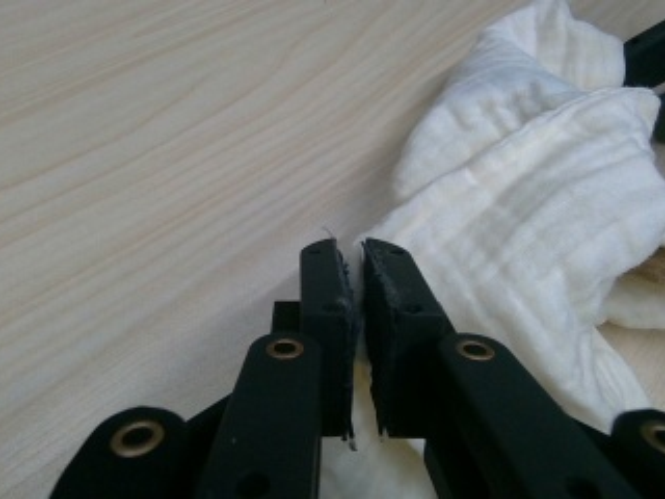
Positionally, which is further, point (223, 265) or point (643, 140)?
point (223, 265)

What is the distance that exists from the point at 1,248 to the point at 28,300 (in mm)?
25

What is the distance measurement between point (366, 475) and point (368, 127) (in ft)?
0.47

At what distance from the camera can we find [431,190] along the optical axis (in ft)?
0.42

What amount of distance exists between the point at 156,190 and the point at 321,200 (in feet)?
0.21

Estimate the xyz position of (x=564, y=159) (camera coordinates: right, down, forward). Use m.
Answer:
(0.060, -0.024, 0.120)

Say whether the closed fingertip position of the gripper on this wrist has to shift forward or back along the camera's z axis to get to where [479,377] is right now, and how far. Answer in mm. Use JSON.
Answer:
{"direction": "back", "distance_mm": 48}

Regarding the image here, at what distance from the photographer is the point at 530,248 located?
10.4cm

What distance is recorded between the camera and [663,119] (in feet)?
0.59

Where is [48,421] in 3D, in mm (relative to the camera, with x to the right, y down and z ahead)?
(-81, 49, 124)

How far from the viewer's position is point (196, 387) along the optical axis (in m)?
0.13

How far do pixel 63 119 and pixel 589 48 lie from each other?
0.22 metres

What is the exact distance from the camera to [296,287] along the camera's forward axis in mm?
155

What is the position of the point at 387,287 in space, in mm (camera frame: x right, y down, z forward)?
(10, 7, 86)

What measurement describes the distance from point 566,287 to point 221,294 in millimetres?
102

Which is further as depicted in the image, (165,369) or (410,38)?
(410,38)

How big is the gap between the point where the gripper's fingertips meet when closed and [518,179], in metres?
0.05

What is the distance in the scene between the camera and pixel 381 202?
0.18 m

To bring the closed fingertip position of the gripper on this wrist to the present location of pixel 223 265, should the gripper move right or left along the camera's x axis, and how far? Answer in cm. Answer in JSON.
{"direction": "left", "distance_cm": 4.3}

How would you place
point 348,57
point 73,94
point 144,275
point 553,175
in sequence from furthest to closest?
point 348,57 > point 73,94 > point 144,275 > point 553,175

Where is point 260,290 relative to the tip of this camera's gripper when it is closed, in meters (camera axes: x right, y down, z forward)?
(-0.029, 0.006, 0.039)

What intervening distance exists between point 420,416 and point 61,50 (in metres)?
0.23

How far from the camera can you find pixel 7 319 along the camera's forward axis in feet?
0.45

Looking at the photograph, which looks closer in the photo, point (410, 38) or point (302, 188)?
point (302, 188)

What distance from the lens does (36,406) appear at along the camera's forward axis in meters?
0.12

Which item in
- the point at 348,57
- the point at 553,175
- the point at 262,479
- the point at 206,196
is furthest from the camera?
the point at 348,57

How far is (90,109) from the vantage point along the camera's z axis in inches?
7.44
